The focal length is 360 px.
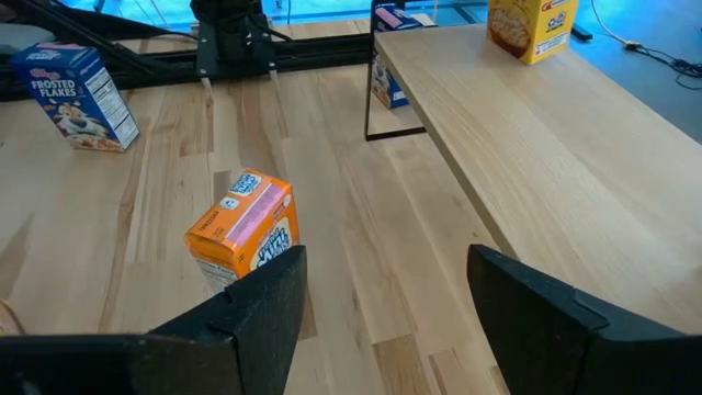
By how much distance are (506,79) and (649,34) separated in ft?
11.330

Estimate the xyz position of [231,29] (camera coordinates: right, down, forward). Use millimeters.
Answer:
(-191, -256, 537)

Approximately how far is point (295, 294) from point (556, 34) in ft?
1.199

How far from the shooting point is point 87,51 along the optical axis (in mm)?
387

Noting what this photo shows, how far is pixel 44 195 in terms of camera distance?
0.409 metres

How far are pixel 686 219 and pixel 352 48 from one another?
1.795 feet

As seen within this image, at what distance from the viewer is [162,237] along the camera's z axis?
37.7 cm

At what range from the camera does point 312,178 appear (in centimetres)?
44.3

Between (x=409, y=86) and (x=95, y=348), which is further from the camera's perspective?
(x=409, y=86)

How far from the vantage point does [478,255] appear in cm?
9.7

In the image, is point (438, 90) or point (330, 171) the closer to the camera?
point (438, 90)

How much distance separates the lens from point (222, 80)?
1.909 ft

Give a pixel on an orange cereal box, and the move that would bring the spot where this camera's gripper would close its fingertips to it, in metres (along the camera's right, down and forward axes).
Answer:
(242, 224), offset (-0.087, 0.000, 0.130)

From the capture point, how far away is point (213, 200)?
41.4cm

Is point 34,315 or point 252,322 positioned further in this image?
point 34,315

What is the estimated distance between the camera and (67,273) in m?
0.345

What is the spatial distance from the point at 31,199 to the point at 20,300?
0.138m

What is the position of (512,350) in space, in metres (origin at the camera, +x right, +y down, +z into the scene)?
(0.036, 0.035, 0.081)
